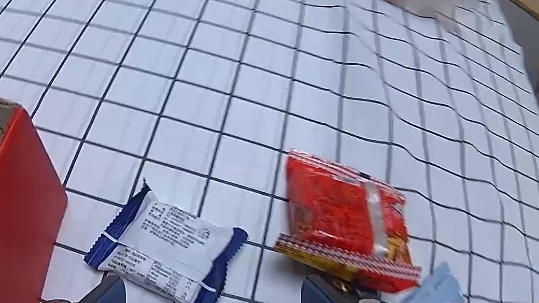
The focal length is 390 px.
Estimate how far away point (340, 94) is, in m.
0.32
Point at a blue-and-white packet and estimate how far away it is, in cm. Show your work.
Position in the image: (159, 245)
Edge pixels: (113, 220), (225, 277)
Apparent size = √((225 - 113)² + (277 - 220)²) = 126 px
Physical size ≈ 7.7 cm
Distance = focal length · physical size / apparent size = 390 · 7.7 / 126 = 23.8 cm
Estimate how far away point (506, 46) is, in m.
0.43
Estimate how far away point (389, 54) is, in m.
0.36
